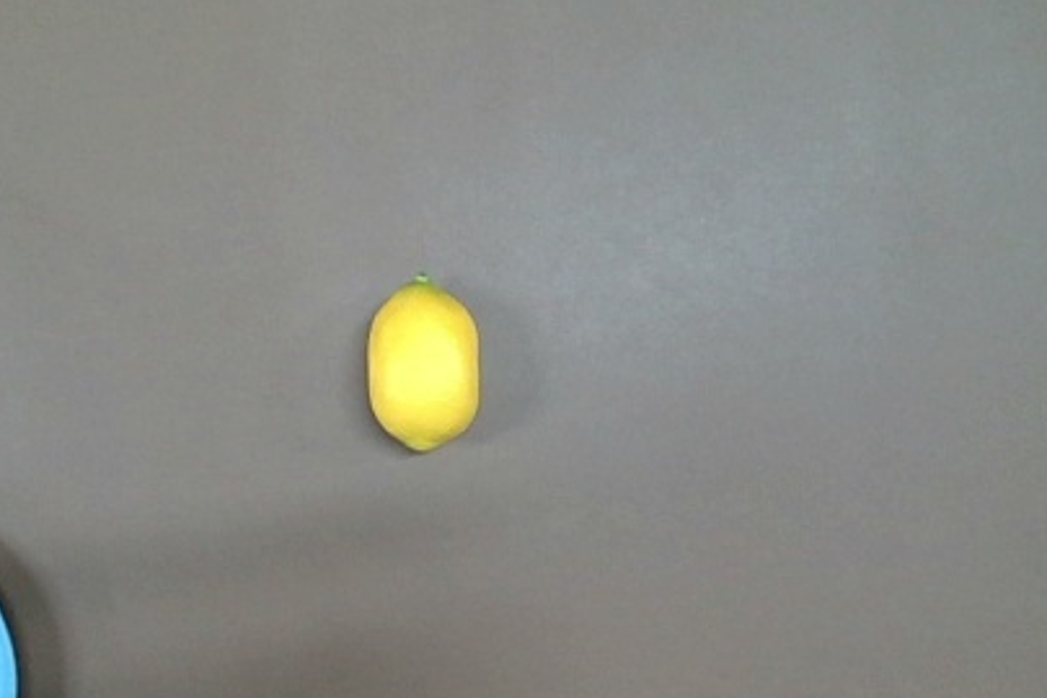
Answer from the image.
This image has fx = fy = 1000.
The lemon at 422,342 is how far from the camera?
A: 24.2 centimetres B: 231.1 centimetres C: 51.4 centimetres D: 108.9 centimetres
C

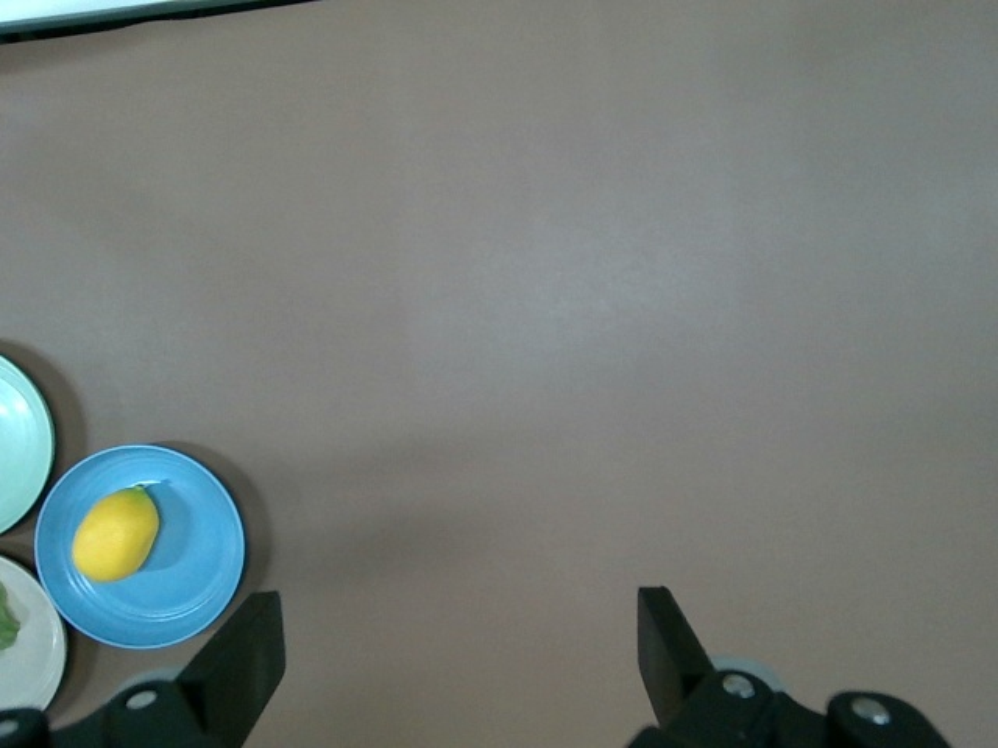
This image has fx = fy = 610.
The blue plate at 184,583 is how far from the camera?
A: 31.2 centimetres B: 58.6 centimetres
B

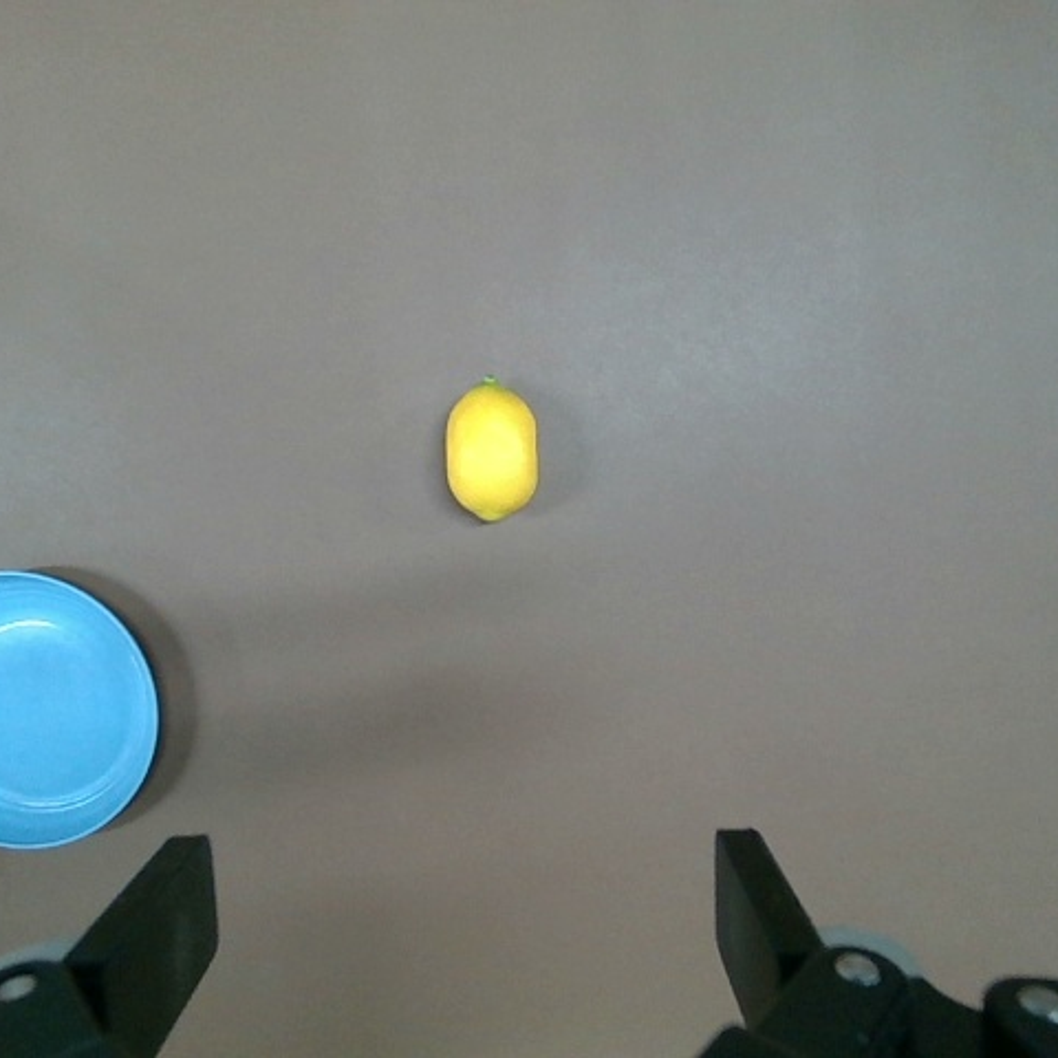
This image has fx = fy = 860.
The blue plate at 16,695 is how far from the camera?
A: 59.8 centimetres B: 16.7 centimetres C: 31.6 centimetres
A

